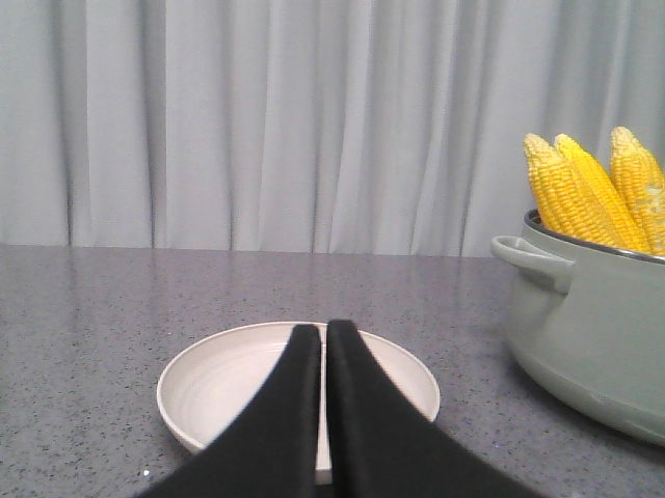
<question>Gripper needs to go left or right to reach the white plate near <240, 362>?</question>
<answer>left</answer>
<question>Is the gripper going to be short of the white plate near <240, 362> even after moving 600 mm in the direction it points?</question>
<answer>no</answer>
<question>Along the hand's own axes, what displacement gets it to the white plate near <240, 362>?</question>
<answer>left by 63 mm; down by 187 mm; forward by 251 mm</answer>
